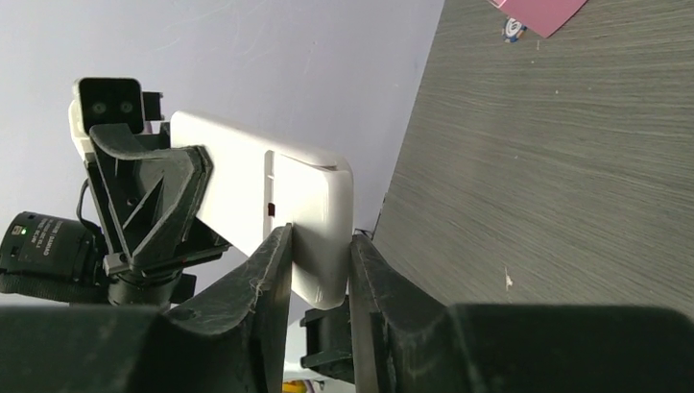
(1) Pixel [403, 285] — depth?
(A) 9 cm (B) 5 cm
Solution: (A)
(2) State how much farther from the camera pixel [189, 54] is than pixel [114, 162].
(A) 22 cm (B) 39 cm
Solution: (B)
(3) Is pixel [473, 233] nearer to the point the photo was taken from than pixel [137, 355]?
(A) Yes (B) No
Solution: (B)
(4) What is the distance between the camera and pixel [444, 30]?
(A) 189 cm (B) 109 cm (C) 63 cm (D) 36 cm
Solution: (C)
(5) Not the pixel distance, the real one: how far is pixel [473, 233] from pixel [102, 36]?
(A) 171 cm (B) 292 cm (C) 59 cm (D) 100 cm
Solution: (C)
